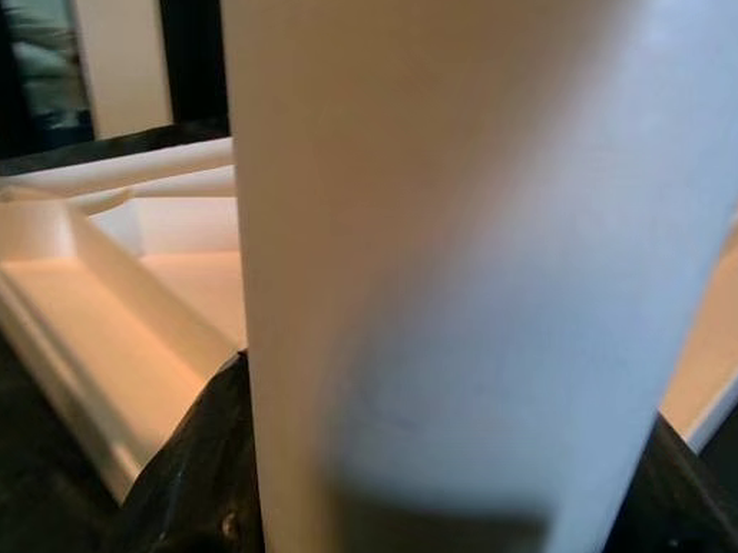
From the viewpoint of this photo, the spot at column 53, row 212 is 28.1 cm away.
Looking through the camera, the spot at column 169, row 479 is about 6.1 cm away.
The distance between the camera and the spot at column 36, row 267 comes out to 26.3 cm.
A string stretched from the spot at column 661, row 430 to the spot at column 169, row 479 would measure 5.5 cm.
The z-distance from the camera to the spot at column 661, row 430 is 6.5 cm.
